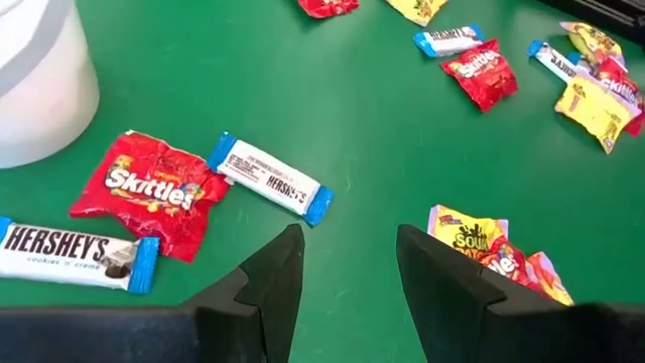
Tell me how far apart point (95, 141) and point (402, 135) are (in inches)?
9.63

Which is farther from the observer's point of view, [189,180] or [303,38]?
[303,38]

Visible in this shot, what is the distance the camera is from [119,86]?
9.73 inches

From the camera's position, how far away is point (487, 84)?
13.41 inches

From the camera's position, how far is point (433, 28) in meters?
0.369

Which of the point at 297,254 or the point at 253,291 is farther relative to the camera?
the point at 297,254

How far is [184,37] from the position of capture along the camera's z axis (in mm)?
278

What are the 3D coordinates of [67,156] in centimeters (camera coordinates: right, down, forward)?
(-17.4, -1.8, 21.8)

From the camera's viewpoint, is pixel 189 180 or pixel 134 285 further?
pixel 189 180

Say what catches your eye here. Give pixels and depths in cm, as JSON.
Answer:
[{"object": "white-and-blue bar", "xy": [270, 179], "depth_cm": 24.2}, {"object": "red packet", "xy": [151, 192], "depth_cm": 21.5}]

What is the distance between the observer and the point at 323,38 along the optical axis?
32.0cm

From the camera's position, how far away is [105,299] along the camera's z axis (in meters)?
0.194

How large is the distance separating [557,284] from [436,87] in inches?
8.38

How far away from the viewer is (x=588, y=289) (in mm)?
291

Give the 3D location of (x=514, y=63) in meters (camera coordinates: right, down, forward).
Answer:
(0.226, -0.144, 0.386)

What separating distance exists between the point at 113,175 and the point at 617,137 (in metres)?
0.519

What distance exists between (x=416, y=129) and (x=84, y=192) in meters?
0.268

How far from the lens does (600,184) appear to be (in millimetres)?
347
